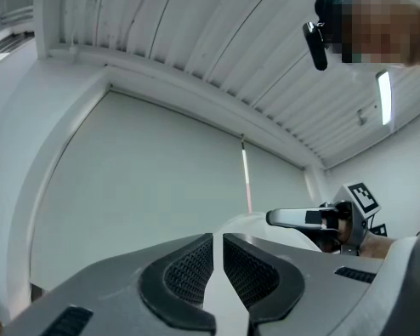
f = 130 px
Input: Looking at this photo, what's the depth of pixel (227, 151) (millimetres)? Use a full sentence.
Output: Along the camera's viewing axis, pixel (227, 151) is 1478 mm out.
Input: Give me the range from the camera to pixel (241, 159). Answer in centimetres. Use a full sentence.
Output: Seen from the camera, pixel (241, 159) lies at a depth of 152.3 cm.
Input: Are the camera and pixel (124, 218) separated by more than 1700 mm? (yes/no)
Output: no
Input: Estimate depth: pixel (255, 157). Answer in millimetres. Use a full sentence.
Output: Pixel (255, 157) sits 1672 mm from the camera.
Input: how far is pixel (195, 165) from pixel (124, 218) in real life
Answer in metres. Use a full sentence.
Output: Going straight from pixel (124, 218) to pixel (195, 165) covers 0.713 m.
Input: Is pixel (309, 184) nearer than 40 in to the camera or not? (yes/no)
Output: no
